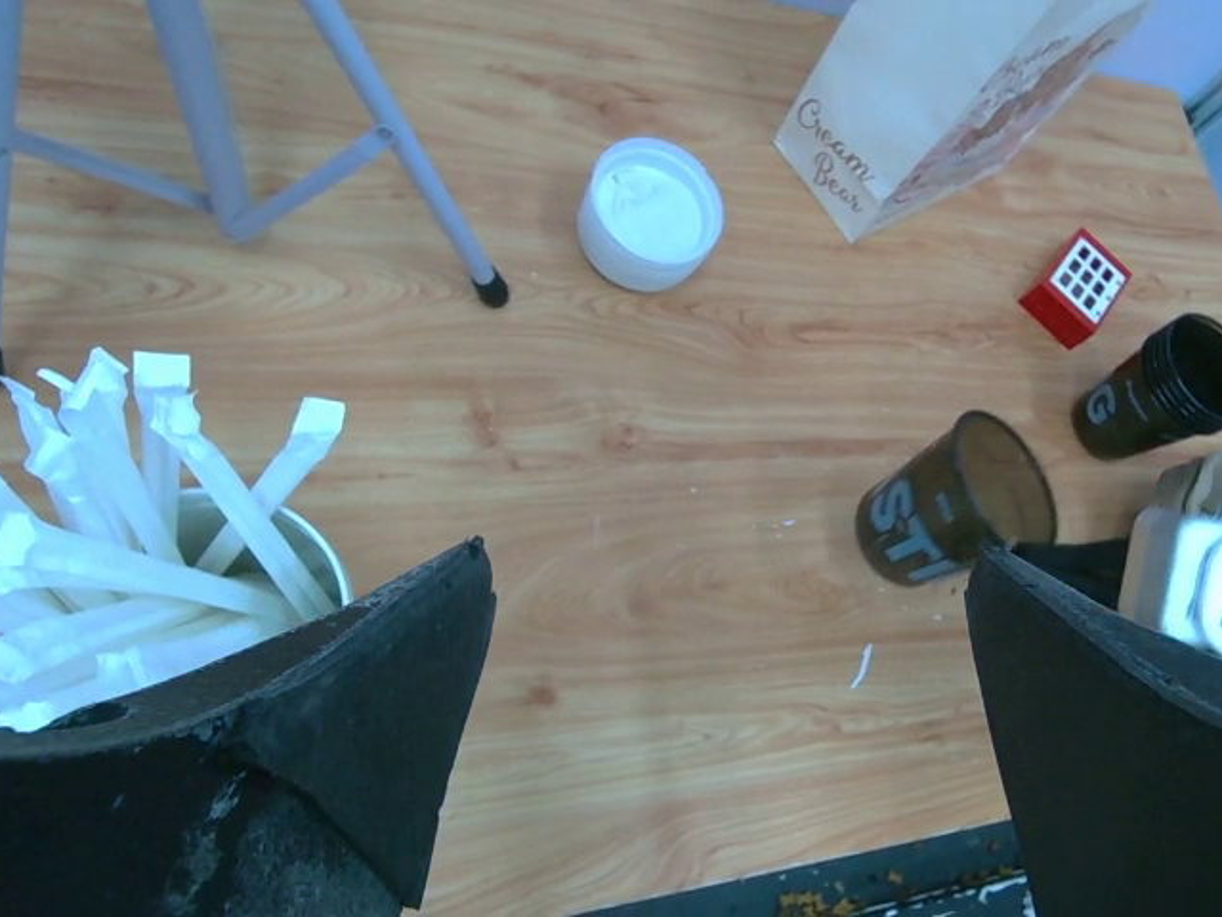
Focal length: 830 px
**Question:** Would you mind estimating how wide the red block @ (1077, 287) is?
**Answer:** 6.4 centimeters wide.

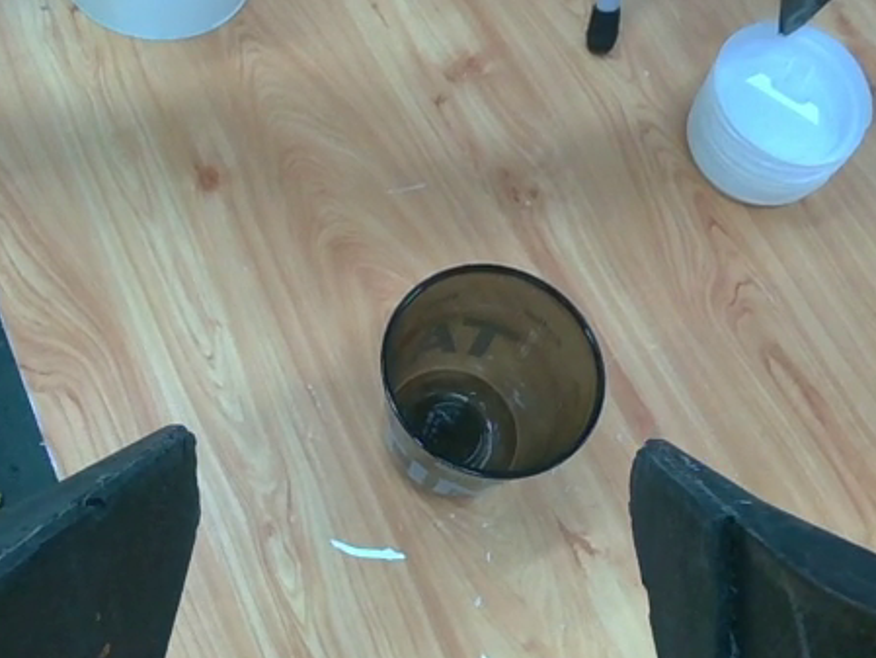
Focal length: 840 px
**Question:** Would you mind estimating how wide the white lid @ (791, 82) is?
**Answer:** 9.1 centimeters wide.

